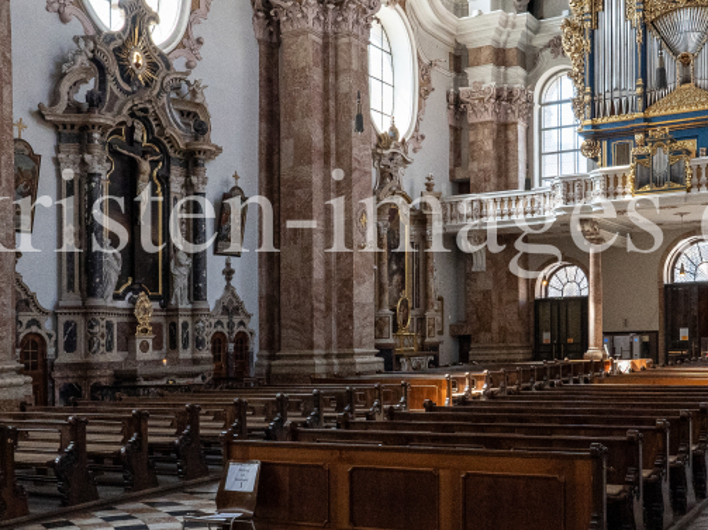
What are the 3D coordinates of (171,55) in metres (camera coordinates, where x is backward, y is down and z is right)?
(-16.07, -3.33, -2.89)

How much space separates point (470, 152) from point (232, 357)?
10.5 m

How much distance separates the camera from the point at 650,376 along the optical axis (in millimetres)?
15434

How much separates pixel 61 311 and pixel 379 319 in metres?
8.58

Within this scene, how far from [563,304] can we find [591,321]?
306 centimetres

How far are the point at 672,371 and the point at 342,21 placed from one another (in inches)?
325

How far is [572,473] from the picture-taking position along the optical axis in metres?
5.69

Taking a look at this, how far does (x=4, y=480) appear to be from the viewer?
316 inches

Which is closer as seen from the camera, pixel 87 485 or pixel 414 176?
pixel 87 485

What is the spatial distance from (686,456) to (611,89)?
1594 centimetres

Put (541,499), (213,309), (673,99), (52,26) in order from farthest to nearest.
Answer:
1. (673,99)
2. (213,309)
3. (52,26)
4. (541,499)

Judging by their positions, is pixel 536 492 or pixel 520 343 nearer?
pixel 536 492

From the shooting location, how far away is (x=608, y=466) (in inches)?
257

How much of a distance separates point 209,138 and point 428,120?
344 inches

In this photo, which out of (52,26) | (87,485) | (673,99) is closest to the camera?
(87,485)

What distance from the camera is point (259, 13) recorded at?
1788 cm

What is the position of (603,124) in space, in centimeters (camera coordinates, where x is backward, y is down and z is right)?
(-2224, -318, 563)

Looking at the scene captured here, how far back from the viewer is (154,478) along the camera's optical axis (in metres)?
9.42

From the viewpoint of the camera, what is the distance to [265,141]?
59.0ft

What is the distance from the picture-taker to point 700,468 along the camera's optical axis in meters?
8.23

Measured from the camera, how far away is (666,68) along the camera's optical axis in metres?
21.7

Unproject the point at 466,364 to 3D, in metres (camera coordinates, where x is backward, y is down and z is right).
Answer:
(-22.99, 2.29, 2.59)

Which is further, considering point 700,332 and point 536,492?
point 700,332
